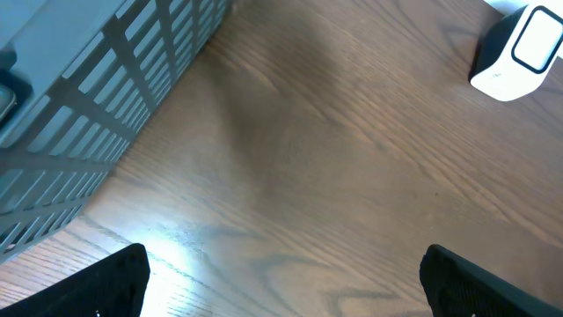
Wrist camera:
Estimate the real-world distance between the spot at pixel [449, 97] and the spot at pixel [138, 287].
0.507 metres
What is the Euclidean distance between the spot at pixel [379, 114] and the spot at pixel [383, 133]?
0.030 metres
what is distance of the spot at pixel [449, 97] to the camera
0.462 metres
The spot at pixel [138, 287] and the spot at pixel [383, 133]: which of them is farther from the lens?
The spot at pixel [383, 133]
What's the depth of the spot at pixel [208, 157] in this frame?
0.361 metres
